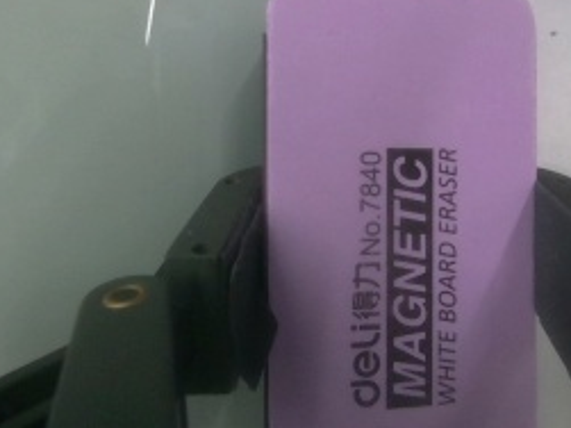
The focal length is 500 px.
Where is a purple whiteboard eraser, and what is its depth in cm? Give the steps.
Pixel: (401, 142)
Edge pixels: (267, 208), (531, 208)
Span in the image = 531 - 267 = 264 px
Physical span ≈ 4.3 cm
Distance = focal length × physical span / span in the image = 500 × 4.3 / 264 = 8.1 cm
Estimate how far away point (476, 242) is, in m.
0.079
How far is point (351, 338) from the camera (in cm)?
7.5
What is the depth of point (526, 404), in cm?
8.0
